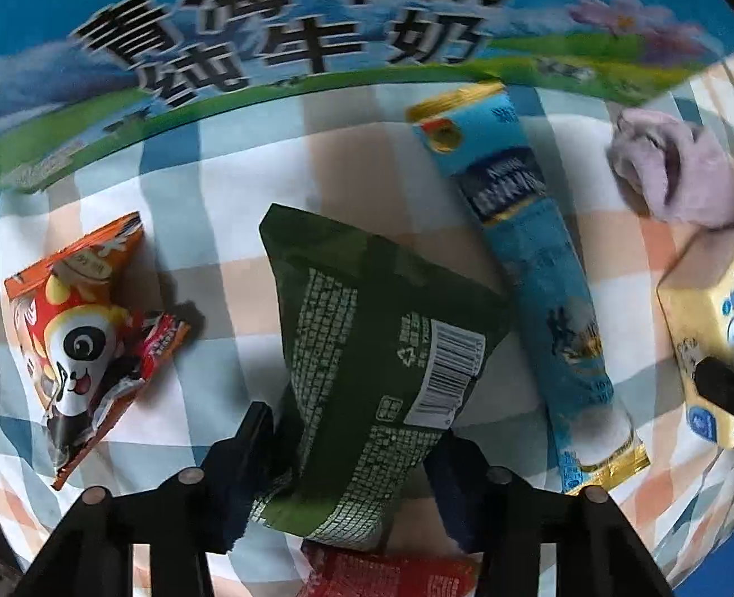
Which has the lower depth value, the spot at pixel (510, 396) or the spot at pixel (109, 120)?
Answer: The spot at pixel (109, 120) is in front.
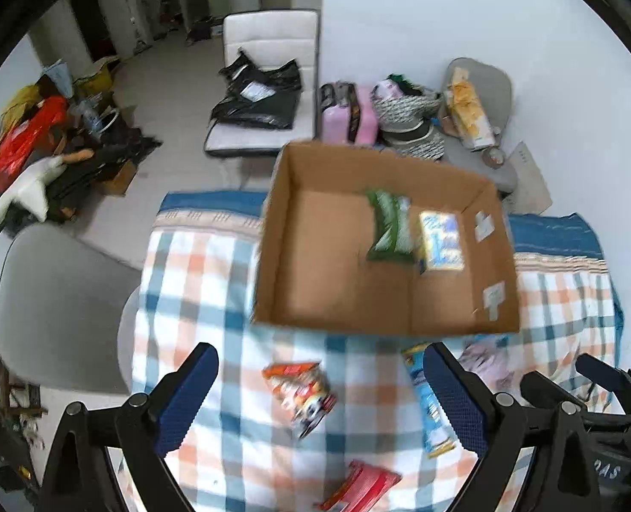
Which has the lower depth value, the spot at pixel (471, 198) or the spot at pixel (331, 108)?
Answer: The spot at pixel (471, 198) is in front.
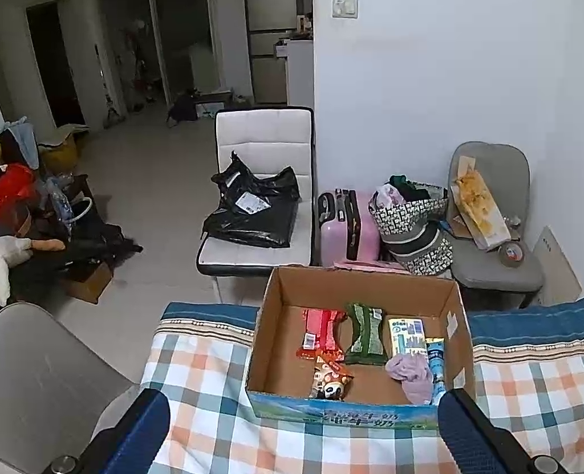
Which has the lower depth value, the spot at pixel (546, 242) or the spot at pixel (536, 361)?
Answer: The spot at pixel (536, 361) is in front.
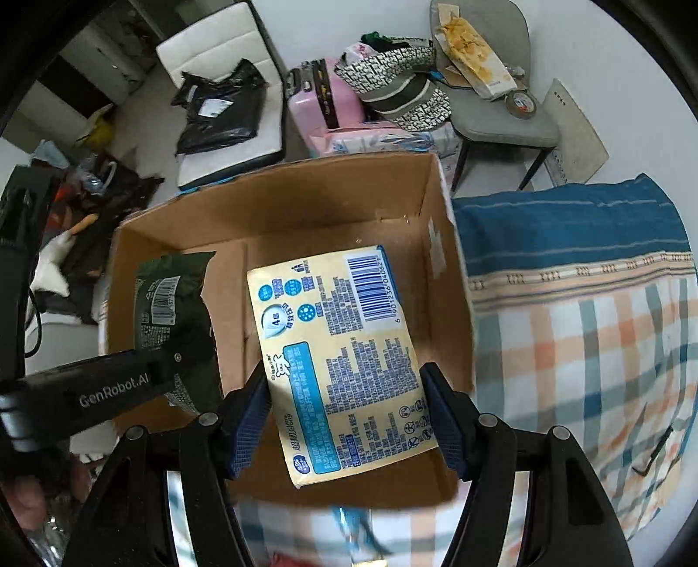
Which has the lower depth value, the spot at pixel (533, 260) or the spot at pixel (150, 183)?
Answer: The spot at pixel (533, 260) is in front.
